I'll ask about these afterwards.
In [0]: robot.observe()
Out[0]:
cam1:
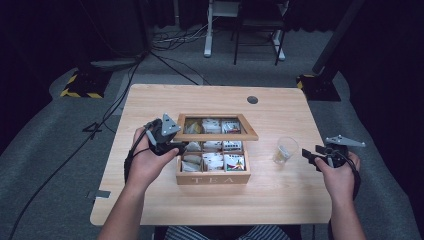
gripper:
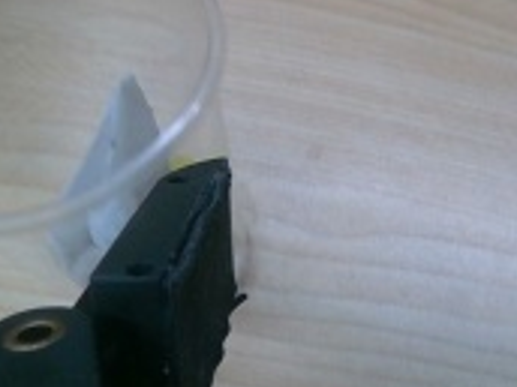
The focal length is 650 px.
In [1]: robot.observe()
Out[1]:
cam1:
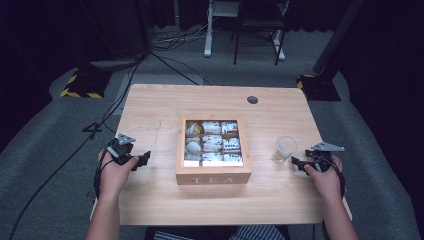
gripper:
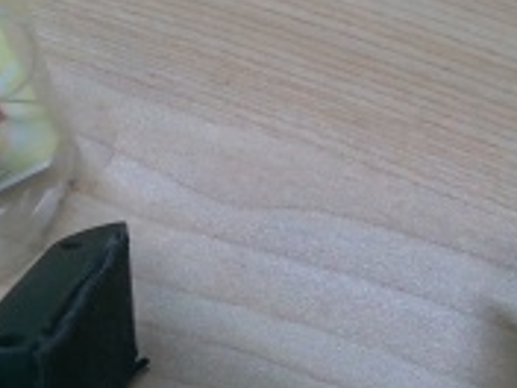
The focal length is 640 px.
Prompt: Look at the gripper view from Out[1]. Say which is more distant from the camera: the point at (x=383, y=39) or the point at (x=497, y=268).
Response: the point at (x=383, y=39)

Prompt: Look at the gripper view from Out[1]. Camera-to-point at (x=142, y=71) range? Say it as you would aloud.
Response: fourteen centimetres

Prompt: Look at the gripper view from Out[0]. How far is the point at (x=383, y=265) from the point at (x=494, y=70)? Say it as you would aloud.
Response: nine centimetres

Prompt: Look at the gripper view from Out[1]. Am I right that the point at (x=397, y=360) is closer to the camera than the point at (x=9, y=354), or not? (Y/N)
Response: N

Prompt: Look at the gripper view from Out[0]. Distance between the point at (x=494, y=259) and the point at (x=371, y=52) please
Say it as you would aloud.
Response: nine centimetres

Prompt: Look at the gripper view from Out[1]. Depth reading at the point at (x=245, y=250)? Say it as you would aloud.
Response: twelve centimetres

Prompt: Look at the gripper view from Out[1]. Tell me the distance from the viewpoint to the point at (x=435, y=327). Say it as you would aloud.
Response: eleven centimetres

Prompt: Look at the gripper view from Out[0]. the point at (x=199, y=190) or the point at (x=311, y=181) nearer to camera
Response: the point at (x=199, y=190)

